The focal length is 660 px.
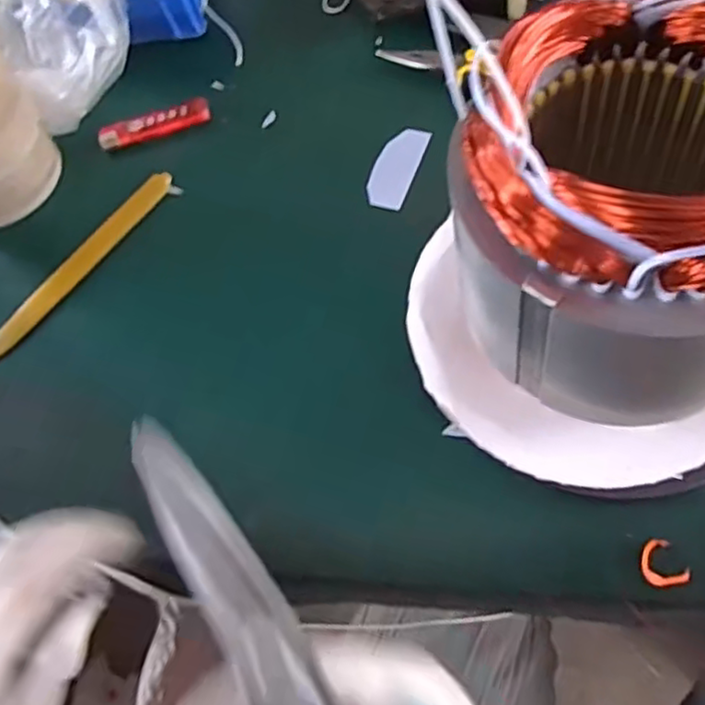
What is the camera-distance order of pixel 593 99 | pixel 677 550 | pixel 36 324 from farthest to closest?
pixel 36 324
pixel 677 550
pixel 593 99

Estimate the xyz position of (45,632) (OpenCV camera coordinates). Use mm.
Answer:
(-130, 116, 321)

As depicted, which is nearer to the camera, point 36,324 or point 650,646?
point 36,324

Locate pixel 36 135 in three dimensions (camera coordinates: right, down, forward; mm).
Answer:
(-227, -159, 477)

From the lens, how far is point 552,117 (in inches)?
11.56

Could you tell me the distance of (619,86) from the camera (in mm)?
281

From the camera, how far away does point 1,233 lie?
50.9 cm

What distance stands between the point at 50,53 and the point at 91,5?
2.50 inches

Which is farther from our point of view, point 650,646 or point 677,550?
point 650,646

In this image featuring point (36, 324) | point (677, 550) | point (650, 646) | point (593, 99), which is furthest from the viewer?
point (650, 646)

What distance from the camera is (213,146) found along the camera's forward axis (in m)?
0.504

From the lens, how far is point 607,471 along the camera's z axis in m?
0.337

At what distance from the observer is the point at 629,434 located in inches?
13.48

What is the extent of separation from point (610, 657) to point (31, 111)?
93.6 centimetres

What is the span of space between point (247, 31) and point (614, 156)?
14.48 inches

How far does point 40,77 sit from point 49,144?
4.9 centimetres

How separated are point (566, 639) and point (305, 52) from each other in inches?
33.77

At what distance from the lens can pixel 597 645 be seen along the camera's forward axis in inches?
37.46

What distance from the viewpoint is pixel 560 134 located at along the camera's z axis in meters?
0.307

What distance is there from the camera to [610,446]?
34.2cm

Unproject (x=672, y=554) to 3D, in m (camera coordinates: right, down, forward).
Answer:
(0.154, 0.094, 0.325)

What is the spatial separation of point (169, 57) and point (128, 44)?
0.119 feet

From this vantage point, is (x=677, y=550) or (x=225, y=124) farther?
(x=225, y=124)
